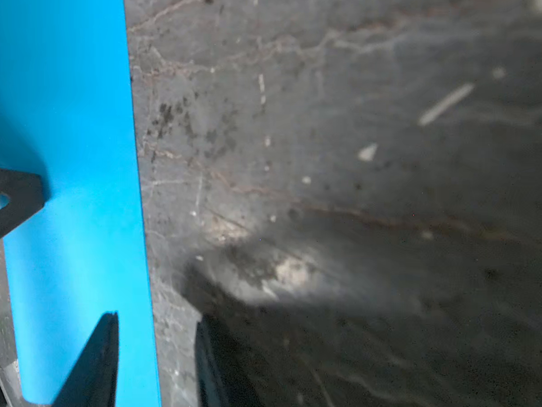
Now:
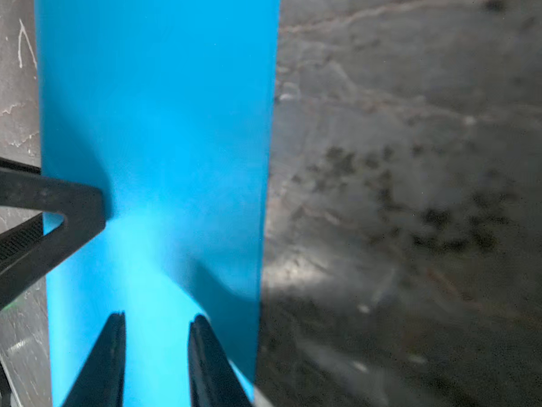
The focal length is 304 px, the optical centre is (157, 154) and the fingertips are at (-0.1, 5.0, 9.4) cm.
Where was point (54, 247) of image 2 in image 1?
[1, 220]
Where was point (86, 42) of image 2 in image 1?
[20, 59]
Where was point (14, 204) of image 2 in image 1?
out of view
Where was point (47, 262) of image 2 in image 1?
out of view
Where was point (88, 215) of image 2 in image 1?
[27, 194]
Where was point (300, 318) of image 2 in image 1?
[166, 235]
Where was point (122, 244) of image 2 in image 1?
[59, 219]
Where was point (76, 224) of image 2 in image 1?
[17, 202]
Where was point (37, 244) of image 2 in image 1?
out of view
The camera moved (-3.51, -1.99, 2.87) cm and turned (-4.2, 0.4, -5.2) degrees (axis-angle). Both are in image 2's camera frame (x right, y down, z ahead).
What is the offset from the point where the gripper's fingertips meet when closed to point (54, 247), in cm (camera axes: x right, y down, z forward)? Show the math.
Match in image 1: (1, 220)
Lens distortion: small
Without the rotation = (1, 220) rotated by (4.2, -0.4, 5.2) degrees = (-4, 183)
Parallax in y = 183 - 247 = -64 px
Pixels from centre = 183 - 154 = 29 px
Depth = (focal length × move down - pixels from centre × move ahead) / parallax = (304 × (-1.99) - 29 × 2.87) / (-64) = (-604.96 - 83.23) / (-64) = -688.19 / (-64) = 10.8 cm
Right of the camera ≈ -3.7 cm
Down from the camera ≈ 3.1 cm
Offset = (right, down, depth) - fingertips = (-3.7, 3.1, 10.8) - (-0.1, 5.0, 9.4) = (-3.6, -1.9, 1.4) cm
If I closed now, would that point be between the fingertips? no
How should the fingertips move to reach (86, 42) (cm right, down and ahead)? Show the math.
Match in image 1: (20, 59)
Lens distortion: small
Without the rotation = (20, 59) rotated by (4.2, -0.4, 5.2) degrees = (24, 21)
Parallax in x = 24 - 86 = -62 px
Pixels from centre = 24 - 157 = -133 px
Depth = (focal length × move right - pixels from centre × move ahead) / parallax = (304 × (-3.51) - (-133) × 2.87) / (-62) = (-1067.04 - (-381.71)) / (-62) = -685.33 / (-62) = 11.1 cm
Right of the camera ≈ -2.6 cm
Down from the camera ≈ -3.8 cm
Offset = (right, down, depth) - fingertips = (-2.6, -3.8, 11.1) - (-0.1, 5.0, 9.4) = (-2.5, -8.8, 1.7) cm
If I closed now, would that point be between the fingertips? no
